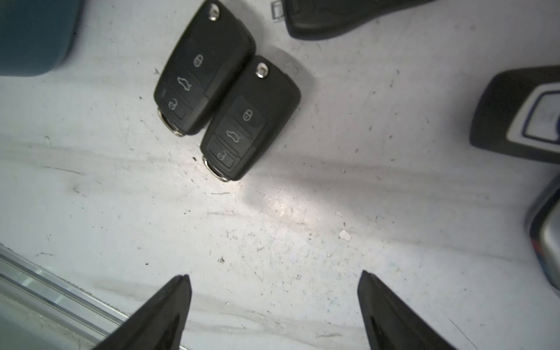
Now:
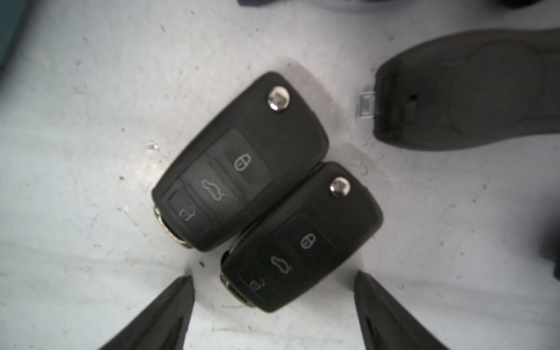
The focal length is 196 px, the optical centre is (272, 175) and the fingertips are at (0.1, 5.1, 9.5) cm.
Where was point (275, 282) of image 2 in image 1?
[232, 152]
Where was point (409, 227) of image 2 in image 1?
[340, 116]
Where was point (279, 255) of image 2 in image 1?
[231, 128]
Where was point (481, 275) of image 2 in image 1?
[413, 156]
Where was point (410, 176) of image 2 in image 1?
[332, 70]
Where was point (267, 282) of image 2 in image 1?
[227, 151]
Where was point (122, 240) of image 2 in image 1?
[145, 144]
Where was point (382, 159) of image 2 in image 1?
[308, 58]
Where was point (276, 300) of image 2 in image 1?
[235, 167]
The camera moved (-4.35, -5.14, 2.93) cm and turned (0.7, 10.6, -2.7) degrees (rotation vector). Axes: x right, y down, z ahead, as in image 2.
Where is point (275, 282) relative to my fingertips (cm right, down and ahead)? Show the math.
Match in image 1: (232, 152)
Lens distortion: small
Without the rotation = (232, 152) rotated by (-0.7, -10.6, 2.7) degrees = (194, 150)
Shift in y = 150 - 282 = -132 px
Pixels from centre = 150 - 175 = -25 px
Depth = (focal length · move down - pixels from centre · move ahead) / shift = (196 · (-5.14) - (-25) · 2.93) / (-132) = (-1007.44 - (-73.25)) / (-132) = -934.19 / (-132) = 7.1 cm
Right of the camera ≈ 0.1 cm
Down from the camera ≈ 3.6 cm
Offset = (right, down, depth) - fingertips = (0.1, 3.6, 7.1) - (0.1, 5.1, 9.5) = (0.0, -1.5, -2.4) cm
Between the fingers? no
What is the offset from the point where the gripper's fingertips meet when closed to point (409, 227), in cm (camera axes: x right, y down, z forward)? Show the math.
Match in image 1: (340, 116)
Lens distortion: small
Without the rotation = (340, 116) rotated by (-0.7, -10.6, 2.7) degrees = (304, 124)
Shift in x = 304 - 409 = -105 px
Pixels from centre = 304 - 272 = 32 px
Depth = (focal length · move right - pixels from centre · move ahead) / shift = (196 · (-4.35) - 32 · 2.93) / (-105) = (-852.6 - 93.76) / (-105) = -946.36 / (-105) = 9.0 cm
Right of the camera = (x - centre x) · depth / focal length = (409 - 272) · 9.0 / 196 = 6.3 cm
Down from the camera = (y - centre y) · depth / focal length = (227 - 175) · 9.0 / 196 = 2.4 cm
Offset = (right, down, depth) - fingertips = (6.3, 2.4, 9.0) - (0.1, 5.1, 9.5) = (6.2, -2.7, -0.5) cm
Between the fingers? no
